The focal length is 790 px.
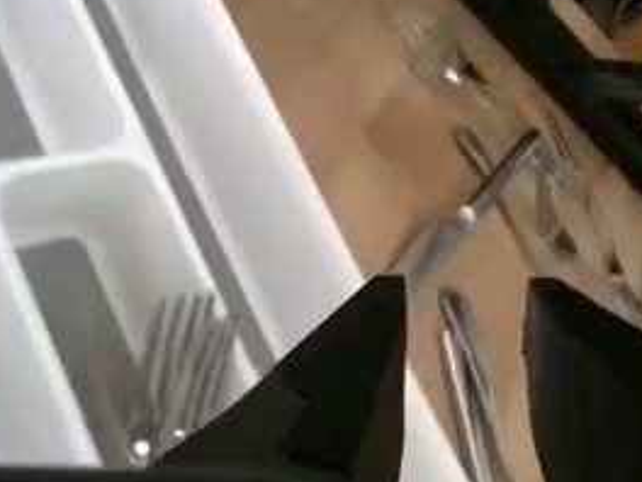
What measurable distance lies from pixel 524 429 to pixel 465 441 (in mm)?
47

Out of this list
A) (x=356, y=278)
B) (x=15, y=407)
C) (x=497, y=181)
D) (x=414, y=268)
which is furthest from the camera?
(x=497, y=181)

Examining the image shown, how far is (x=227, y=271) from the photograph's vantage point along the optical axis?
0.331 metres

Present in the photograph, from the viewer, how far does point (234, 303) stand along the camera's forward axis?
32.5cm

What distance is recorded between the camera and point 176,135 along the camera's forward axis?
13.46 inches

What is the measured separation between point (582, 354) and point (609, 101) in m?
0.573

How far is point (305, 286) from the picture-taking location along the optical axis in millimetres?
328

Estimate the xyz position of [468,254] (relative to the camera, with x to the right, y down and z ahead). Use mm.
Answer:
(83, 7, 442)

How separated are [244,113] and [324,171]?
0.083 m

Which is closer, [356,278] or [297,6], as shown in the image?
[356,278]

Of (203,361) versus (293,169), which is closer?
(203,361)

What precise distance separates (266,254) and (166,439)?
3.68 inches

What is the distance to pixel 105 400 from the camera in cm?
26.6

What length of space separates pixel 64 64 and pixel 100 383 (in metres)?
0.115

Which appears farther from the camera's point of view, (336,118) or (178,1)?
(336,118)

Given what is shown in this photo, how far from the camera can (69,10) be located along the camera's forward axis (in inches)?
11.14

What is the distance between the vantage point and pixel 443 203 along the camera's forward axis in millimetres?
449

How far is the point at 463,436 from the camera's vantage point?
378 mm

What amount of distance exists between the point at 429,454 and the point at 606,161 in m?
0.372

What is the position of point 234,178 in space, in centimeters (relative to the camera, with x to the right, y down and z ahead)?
(-3.6, -2.7, 33.4)

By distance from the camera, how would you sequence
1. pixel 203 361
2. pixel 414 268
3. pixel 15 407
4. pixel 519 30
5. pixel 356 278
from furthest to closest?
pixel 519 30, pixel 414 268, pixel 356 278, pixel 203 361, pixel 15 407

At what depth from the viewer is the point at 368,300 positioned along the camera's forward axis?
9.5 centimetres

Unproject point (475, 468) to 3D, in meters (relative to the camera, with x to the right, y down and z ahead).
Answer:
(0.073, 0.106, 0.374)
